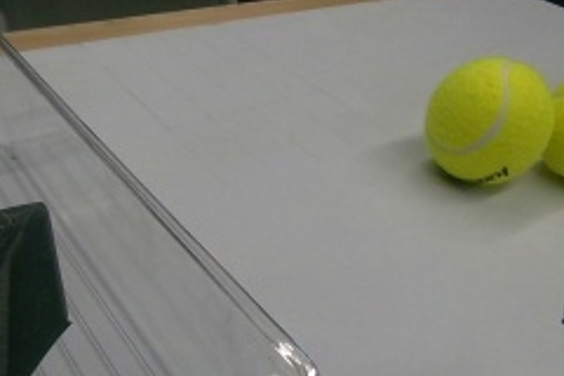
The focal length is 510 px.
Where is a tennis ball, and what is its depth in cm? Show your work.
Pixel: (489, 109)
Edge pixels: (426, 119), (553, 119)
Size in the image = 553 - 426 = 127 px
Real size ~ 6.4 cm
Depth = focal length * real size / size in the image = 510 * 6.4 / 127 = 25.7 cm
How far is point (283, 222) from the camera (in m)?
0.251
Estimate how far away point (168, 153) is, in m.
0.289
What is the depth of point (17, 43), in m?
0.396
